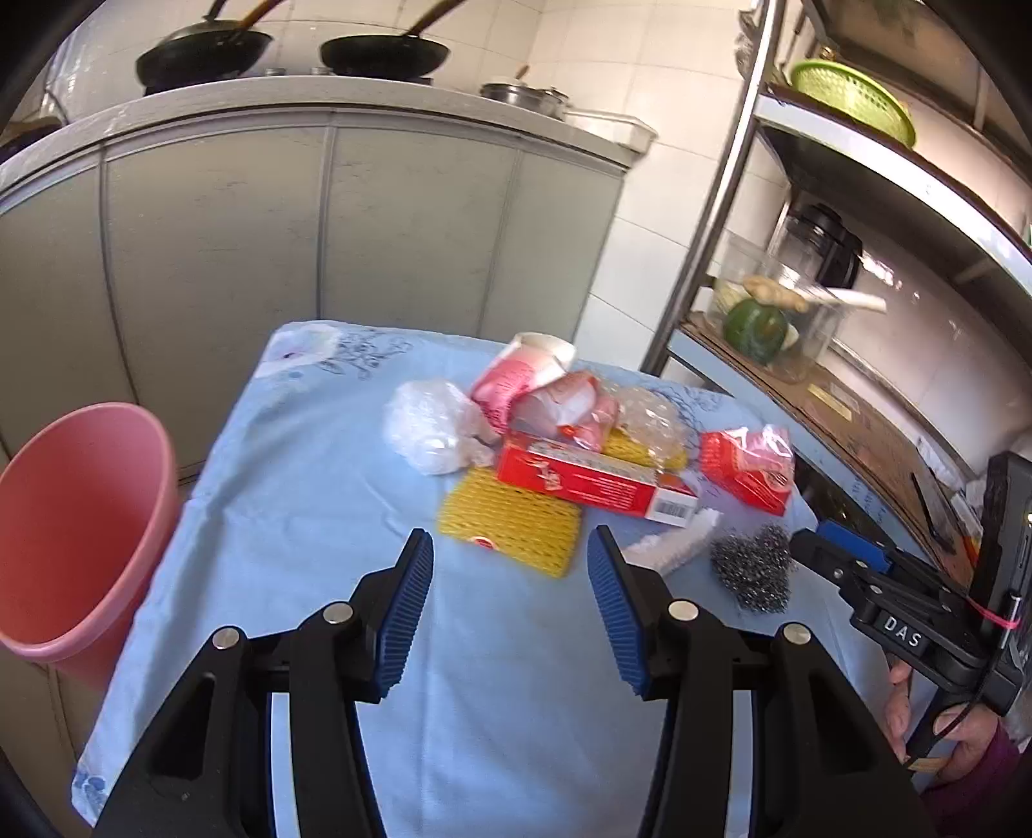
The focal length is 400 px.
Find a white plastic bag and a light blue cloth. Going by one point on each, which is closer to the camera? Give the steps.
White plastic bag: pixel (431, 423), depth ~ 23.3 cm
Light blue cloth: pixel (510, 726), depth ~ 14.9 cm
Depths: 14.9 < 23.3
Closer: light blue cloth
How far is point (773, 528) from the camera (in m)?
0.234
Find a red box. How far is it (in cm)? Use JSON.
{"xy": [578, 476], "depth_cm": 24.8}
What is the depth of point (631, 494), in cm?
25.0
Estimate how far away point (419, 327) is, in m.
0.848
